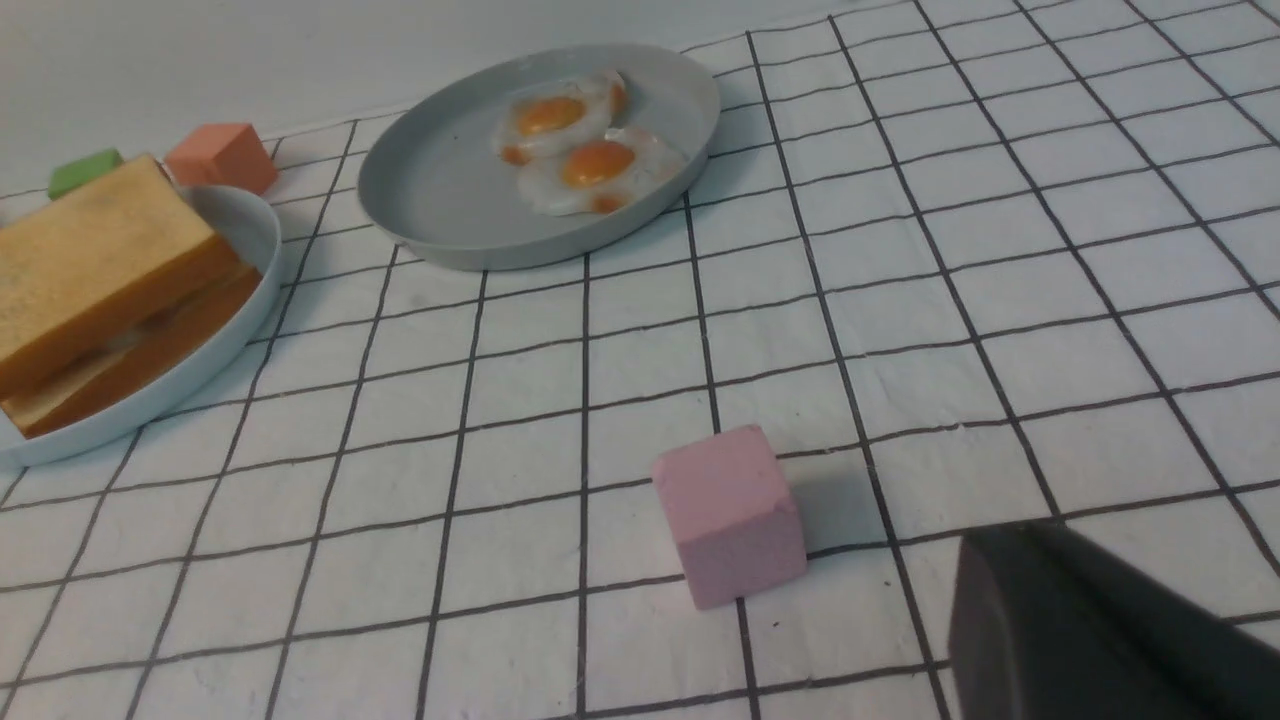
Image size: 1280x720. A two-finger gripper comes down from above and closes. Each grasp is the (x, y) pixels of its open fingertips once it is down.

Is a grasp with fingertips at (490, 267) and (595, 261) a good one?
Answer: No

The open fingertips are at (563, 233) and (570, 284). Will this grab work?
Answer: Yes

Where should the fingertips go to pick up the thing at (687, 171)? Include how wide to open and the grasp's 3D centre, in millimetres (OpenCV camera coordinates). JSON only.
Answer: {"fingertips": [[489, 231], [502, 313]], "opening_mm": 64, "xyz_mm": [-74, -48, 405]}

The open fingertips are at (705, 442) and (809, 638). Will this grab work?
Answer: Yes

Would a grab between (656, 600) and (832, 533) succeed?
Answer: Yes

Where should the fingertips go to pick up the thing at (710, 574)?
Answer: [[642, 567], [823, 507]]

